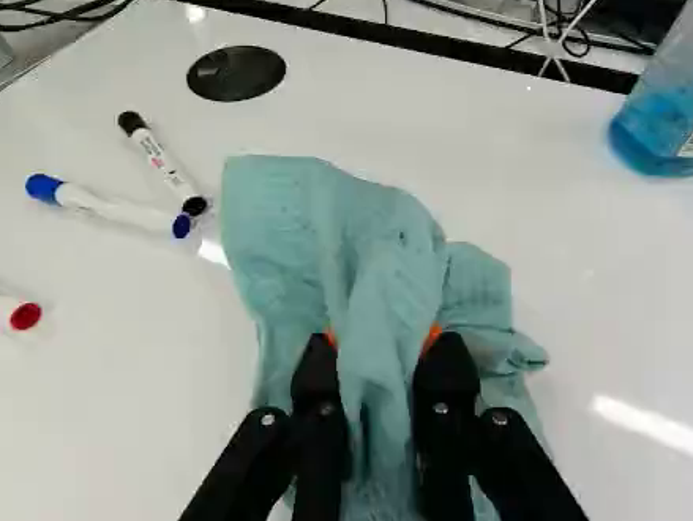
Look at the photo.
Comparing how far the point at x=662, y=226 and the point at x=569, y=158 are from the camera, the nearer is the point at x=662, y=226.
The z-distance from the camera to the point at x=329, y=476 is 10.6 cm.
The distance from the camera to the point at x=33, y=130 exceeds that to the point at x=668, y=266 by 11.2 cm.
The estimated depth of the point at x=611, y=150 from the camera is 27.4 cm.
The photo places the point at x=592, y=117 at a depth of 29.5 cm.
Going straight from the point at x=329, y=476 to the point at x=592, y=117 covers 33.4 cm.
